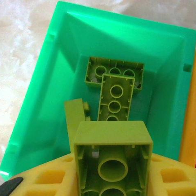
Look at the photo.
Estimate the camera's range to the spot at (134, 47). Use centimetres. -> 15.7 cm
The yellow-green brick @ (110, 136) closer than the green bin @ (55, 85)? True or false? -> True
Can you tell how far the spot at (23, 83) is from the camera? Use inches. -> 8.3 in
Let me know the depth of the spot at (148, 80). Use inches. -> 7.7 in
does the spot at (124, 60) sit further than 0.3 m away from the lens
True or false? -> False
